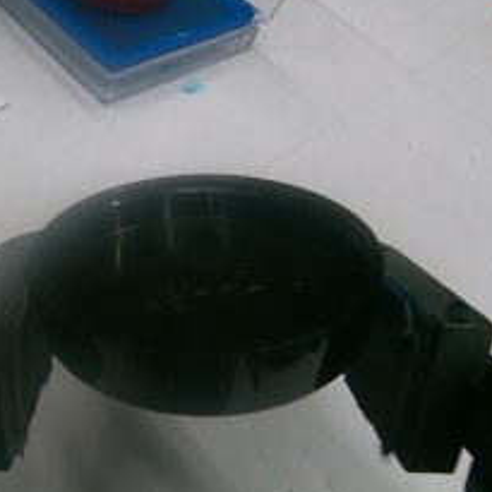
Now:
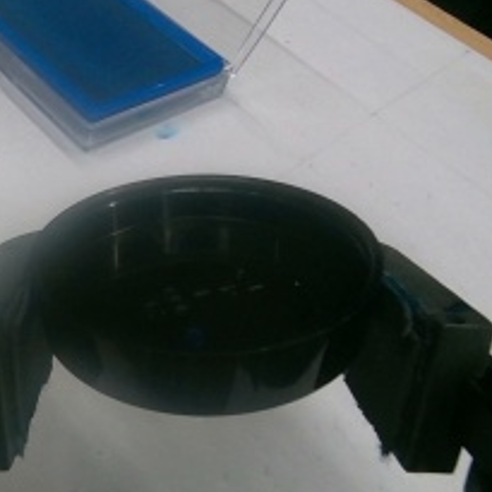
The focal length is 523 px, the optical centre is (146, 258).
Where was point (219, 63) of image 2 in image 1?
[249, 12]
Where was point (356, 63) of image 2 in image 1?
[392, 18]
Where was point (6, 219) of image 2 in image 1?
[19, 176]
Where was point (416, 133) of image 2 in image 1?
[456, 93]
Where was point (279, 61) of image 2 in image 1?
[310, 13]
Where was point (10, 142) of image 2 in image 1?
[24, 93]
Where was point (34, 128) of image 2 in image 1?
[49, 78]
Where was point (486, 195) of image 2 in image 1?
out of view
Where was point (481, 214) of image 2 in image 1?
out of view
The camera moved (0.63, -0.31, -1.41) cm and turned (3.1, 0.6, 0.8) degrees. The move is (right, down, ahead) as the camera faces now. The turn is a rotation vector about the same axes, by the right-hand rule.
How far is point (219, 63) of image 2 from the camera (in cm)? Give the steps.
Same point in image 1: (249, 12)
Lens distortion: small
Corrected for the turn = (249, 12) rotated by (-3.1, -0.6, -0.8) degrees = (238, 45)
Disparity in x = 238 - 219 = 19 px
Pixels from centre = 238 - 146 = 92 px
Depth = (focal length * move right - pixels from centre * move ahead) / disparity = (523 * 0.63 - 92 * (-1.41)) / 19 = (329.49 - (-129.72)) / 19 = 459.21 / 19 = 24.2 cm
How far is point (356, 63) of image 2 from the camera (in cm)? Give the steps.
Same point in image 1: (392, 18)
Lens distortion: small
Corrected for the turn = (392, 18) rotated by (-3.1, -0.6, -0.8) degrees = (377, 49)
Disparity in x = 377 - 356 = 21 px
Pixels from centre = 377 - 146 = 231 px
Depth = (focal length * move right - pixels from centre * move ahead) / disparity = (523 * 0.63 - 231 * (-1.41)) / 21 = (329.49 - (-325.71)) / 21 = 655.2 / 21 = 31.2 cm
